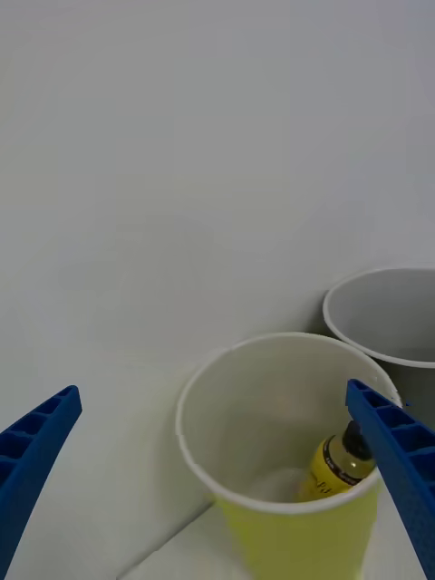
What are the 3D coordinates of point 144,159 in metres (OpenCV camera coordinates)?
(-0.061, -0.114, 0.305)

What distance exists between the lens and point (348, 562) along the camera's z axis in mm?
343

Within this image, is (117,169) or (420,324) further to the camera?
(420,324)

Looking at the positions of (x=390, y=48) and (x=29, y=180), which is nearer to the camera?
(x=29, y=180)

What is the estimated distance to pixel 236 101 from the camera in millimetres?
340

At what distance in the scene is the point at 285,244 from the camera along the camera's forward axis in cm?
42.1

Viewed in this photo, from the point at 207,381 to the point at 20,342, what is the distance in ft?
0.64

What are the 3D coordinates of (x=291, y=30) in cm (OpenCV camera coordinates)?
(7.5, -26.1, 35.2)

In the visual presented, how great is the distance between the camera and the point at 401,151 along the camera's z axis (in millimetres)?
482

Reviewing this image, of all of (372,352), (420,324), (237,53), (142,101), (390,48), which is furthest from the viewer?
(420,324)

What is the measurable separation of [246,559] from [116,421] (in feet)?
0.71

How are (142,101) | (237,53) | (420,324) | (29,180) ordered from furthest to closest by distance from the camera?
(420,324), (237,53), (142,101), (29,180)

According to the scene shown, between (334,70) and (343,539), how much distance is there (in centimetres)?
46.8

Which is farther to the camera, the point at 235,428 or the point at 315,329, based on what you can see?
the point at 315,329

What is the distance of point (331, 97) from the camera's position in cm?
39.9

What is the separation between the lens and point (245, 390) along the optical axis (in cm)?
43.4

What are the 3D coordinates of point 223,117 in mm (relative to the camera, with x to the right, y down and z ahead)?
(7, -166, 336)

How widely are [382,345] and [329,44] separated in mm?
391

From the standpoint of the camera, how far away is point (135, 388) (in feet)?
1.19

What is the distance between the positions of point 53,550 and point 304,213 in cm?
46.1

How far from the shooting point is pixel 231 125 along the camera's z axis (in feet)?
1.12

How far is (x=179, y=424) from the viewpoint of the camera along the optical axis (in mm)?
346

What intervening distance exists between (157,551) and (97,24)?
0.57 metres
